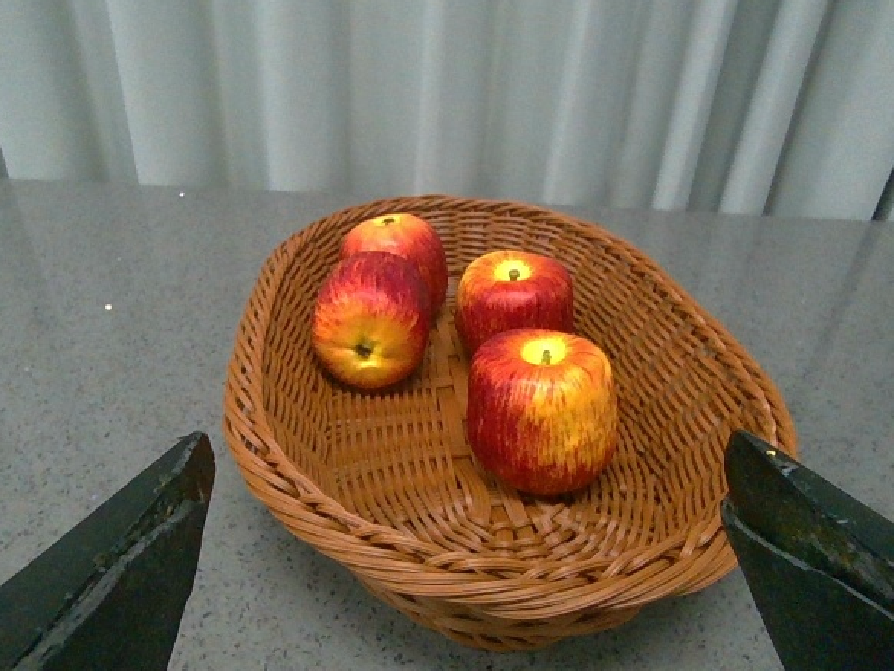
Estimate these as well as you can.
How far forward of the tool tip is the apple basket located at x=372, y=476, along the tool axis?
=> 13.2 cm.
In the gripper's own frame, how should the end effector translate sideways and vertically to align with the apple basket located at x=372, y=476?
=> 2.4 cm to the left, then 14.0 cm down.
